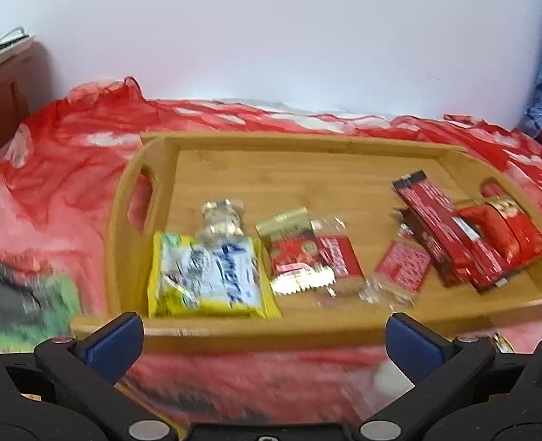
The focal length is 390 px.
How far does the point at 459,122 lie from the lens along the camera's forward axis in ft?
2.229

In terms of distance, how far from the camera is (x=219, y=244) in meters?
0.263

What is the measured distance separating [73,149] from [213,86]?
28.4cm

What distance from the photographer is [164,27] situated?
0.562 metres

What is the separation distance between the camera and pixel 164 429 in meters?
0.060

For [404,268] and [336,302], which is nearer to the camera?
[336,302]

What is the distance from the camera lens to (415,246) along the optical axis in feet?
0.955

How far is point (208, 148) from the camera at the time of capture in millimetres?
405

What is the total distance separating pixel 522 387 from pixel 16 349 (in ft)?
0.859

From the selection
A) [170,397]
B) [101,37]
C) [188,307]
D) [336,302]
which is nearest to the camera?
[170,397]

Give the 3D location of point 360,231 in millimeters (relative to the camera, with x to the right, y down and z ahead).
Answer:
(73, 8, 313)

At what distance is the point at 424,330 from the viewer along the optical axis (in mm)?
114

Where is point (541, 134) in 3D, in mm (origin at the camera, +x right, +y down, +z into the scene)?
(535, -170, 633)

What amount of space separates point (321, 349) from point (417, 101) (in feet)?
1.971

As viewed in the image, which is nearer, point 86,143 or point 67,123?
point 86,143

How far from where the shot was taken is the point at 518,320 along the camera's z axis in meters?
0.240

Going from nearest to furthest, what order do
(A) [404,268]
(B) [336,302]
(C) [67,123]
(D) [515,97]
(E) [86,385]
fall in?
(E) [86,385] < (B) [336,302] < (A) [404,268] < (C) [67,123] < (D) [515,97]

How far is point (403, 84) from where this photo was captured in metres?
0.660

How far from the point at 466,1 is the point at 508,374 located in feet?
2.348

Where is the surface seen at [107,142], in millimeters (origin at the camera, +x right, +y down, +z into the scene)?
(-193, -92, 433)

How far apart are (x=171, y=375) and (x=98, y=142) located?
0.332 meters

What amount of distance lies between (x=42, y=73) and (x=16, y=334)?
0.536m

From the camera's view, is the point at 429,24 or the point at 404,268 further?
the point at 429,24
